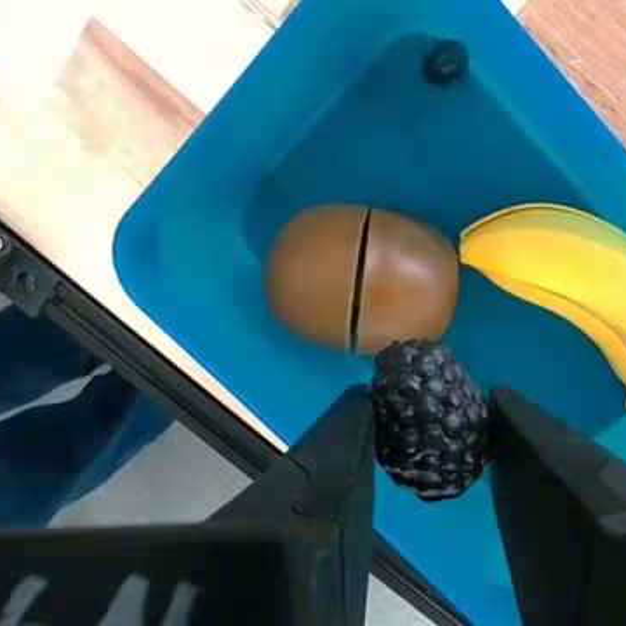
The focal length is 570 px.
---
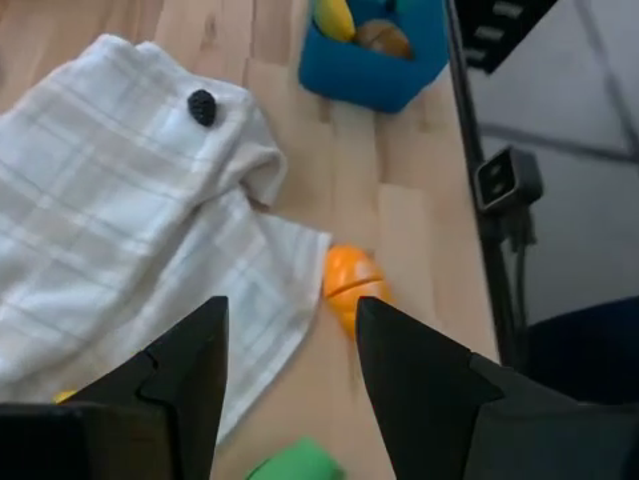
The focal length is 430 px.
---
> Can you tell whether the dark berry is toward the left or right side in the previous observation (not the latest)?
right
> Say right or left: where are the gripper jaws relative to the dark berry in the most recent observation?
right
